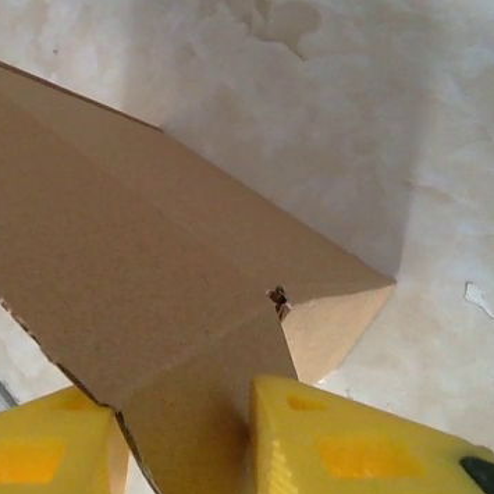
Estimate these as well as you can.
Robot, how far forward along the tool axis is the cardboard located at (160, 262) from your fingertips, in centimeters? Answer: 2.1 centimeters
